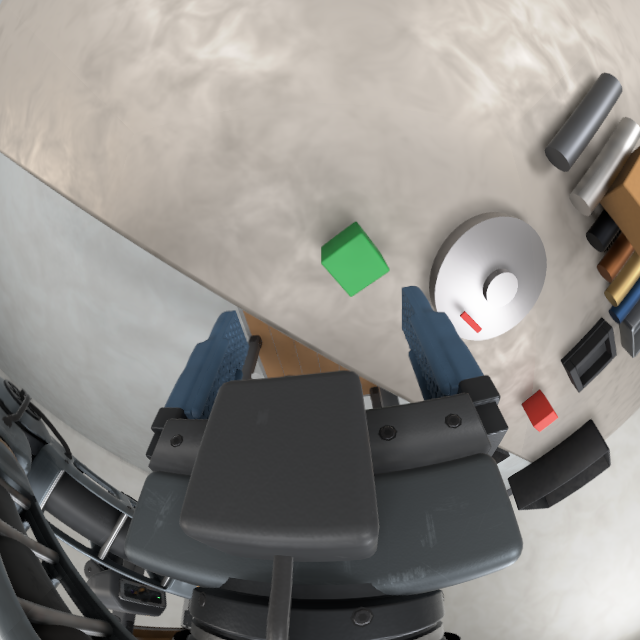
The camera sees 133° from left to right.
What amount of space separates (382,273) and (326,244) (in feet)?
0.21

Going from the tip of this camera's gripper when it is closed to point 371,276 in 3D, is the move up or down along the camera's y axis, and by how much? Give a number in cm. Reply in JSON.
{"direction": "up", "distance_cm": 3.8}

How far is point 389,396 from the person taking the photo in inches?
31.39

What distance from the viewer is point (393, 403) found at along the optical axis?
2.534 ft

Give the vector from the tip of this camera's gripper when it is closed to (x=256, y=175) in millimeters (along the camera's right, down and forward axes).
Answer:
(-60, -136, 73)

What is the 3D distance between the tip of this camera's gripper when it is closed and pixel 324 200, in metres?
0.14

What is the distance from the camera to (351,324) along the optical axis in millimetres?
325

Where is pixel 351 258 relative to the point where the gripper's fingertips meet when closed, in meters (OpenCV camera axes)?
(0.027, -0.052, 0.074)

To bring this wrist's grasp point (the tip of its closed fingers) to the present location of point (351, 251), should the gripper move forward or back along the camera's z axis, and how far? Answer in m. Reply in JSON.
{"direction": "forward", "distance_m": 0.070}

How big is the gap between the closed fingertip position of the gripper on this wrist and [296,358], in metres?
1.12

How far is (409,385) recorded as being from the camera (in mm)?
385

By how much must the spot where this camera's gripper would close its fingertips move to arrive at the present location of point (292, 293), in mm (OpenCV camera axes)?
(-30, -29, 144)

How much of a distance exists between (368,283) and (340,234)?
0.183 ft

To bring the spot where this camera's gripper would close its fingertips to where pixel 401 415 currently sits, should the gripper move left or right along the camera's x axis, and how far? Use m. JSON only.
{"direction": "right", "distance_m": 0.022}

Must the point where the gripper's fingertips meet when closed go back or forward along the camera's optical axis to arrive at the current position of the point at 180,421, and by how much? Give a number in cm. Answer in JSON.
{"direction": "back", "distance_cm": 8.2}

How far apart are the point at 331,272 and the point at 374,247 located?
4.5cm

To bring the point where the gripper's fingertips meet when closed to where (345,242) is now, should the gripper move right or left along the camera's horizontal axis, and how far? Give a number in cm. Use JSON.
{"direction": "right", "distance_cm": 2.2}

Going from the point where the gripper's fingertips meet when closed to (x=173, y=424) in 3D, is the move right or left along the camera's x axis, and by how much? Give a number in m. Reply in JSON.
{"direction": "left", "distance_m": 0.047}

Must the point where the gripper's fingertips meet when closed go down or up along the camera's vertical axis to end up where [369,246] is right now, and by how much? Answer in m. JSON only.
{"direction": "up", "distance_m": 0.062}

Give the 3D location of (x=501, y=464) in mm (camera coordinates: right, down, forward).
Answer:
(2116, 1685, 2417)
